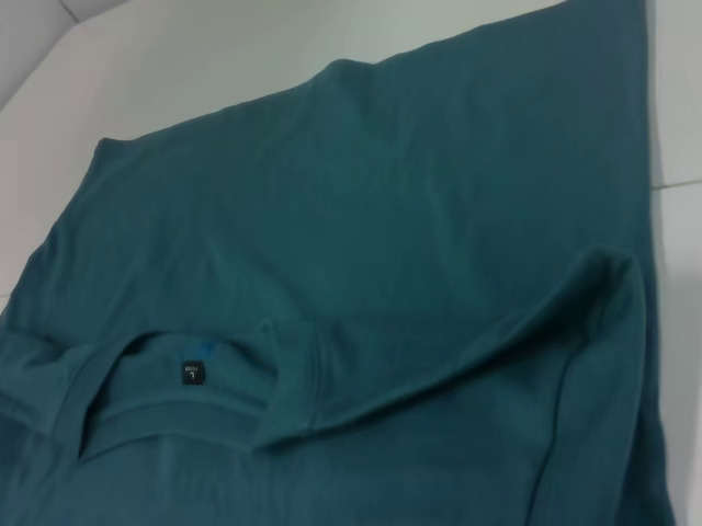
So how far away from us is the tag seen at 192,374 in this picture? No need to be exact. Spell it out.
Forty-two centimetres

From where this photo was taken, how far away is the spot at pixel 342,185? No need to be exact. Spell it out.
Forty-seven centimetres

Ranking the spot at pixel 292,286 and the spot at pixel 178,253 by distance from the camera, which comes out farther?
The spot at pixel 178,253

Which is closer: the spot at pixel 268,416, the spot at pixel 294,212?
The spot at pixel 268,416

